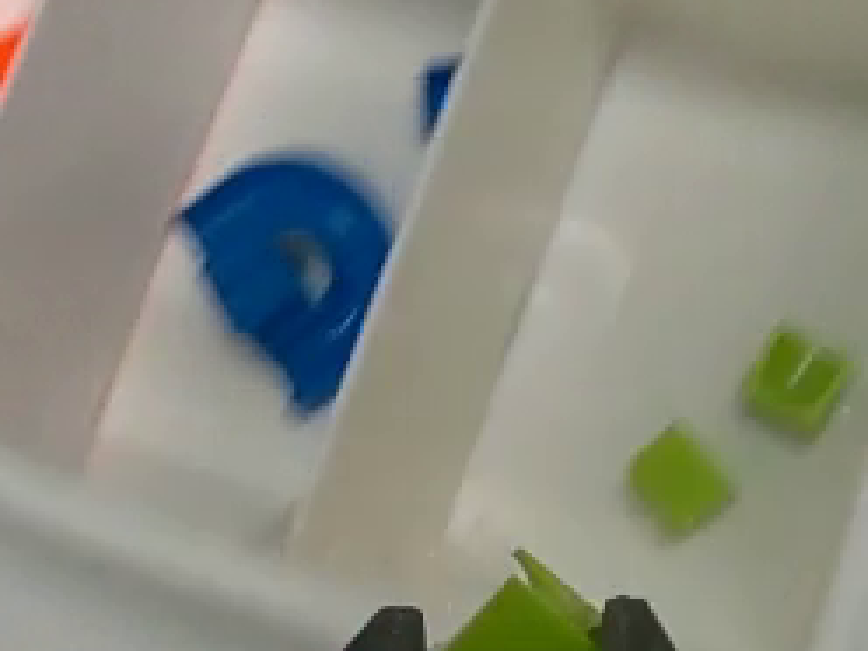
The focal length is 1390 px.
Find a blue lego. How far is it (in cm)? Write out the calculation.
Position in the image: (292, 236)
Endpoints: (230, 325), (378, 213)
Apparent span = √((378 - 230)² + (325 - 213)²) = 186 px
True span ≈ 3.7 cm
Depth = focal length · true span / apparent span = 1390 · 3.7 / 186 = 27.7 cm
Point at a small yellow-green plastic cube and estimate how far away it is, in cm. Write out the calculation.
Position in the image: (680, 481)
Endpoints: (649, 441), (707, 520)
Apparent span = √((707 - 649)² + (520 - 441)²) = 98 px
True span ≈ 1.8 cm
Depth = focal length · true span / apparent span = 1390 · 1.8 / 98 = 25.5 cm
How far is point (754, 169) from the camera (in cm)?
27.6
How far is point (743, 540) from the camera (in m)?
0.265
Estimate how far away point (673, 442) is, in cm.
25.5
